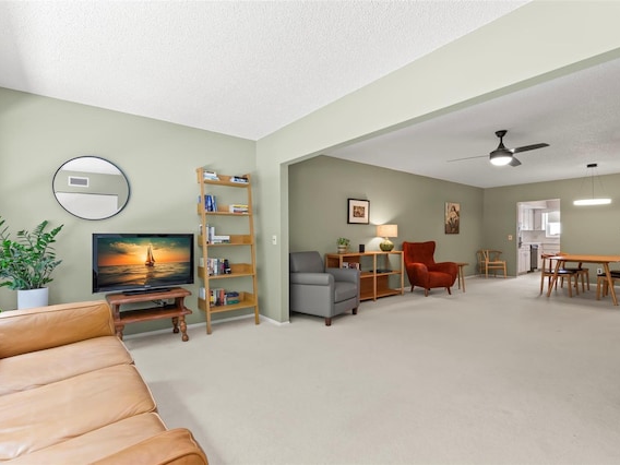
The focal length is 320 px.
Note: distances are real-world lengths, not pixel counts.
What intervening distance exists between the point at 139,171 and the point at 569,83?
4.42 m

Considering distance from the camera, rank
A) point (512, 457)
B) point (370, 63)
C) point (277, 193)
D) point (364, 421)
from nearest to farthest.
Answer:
point (512, 457) → point (364, 421) → point (370, 63) → point (277, 193)

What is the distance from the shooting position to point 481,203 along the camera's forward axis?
9.22 meters

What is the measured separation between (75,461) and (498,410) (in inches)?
91.0

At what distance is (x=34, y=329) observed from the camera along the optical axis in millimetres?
2059

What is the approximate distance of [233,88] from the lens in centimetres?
304

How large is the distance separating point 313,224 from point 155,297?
2767 mm

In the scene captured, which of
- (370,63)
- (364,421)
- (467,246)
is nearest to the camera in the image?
(364,421)

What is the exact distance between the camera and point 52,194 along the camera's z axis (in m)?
3.21

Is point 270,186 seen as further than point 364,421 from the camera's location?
Yes

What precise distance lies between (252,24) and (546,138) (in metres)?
4.39

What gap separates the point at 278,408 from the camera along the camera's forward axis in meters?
2.16

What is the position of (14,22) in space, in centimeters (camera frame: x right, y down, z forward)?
(-192, -137, 210)

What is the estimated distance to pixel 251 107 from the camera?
11.4 ft

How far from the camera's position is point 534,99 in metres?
3.25

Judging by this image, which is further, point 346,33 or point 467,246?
point 467,246

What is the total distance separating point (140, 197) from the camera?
371 centimetres

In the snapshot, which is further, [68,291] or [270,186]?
[270,186]

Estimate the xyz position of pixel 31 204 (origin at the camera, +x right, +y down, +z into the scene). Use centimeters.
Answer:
(-270, -27, 312)

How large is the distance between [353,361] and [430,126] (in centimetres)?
291

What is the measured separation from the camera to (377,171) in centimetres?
643

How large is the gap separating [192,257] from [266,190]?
52.6 inches

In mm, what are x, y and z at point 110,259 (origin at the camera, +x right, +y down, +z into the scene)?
(-2058, 275, 3326)
